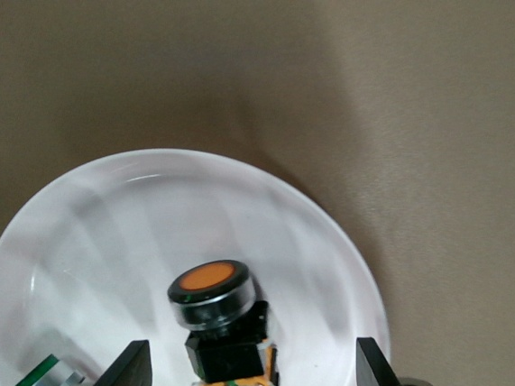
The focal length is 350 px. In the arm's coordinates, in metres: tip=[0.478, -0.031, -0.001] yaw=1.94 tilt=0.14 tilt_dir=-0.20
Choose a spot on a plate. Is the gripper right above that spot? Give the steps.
Plate: at (87, 261)
Where the gripper would land: (253, 344)
Error right in the picture ≈ -0.079 m
Error up in the picture ≈ 0.039 m
Picture right, in the arm's axes = (cos(yaw), sin(yaw)) = (cos(1.94), sin(1.94)) = (-0.361, 0.933)
Picture up, in the arm's axes = (-sin(yaw), cos(yaw)) = (-0.933, -0.361)
Move = error right × picture right + error up × picture up = -0.079 × (-0.361, 0.933) + 0.039 × (-0.933, -0.361) = (-0.008, -0.088) m
Target = tip + move = (0.478, -0.031) + (-0.008, -0.088) = (0.470, -0.119) m
Length of the move = √((-0.008)² + (-0.088)²) = 0.088 m
Lined up (within 0.02 m)? 0.088 ≥ 0.02, so no
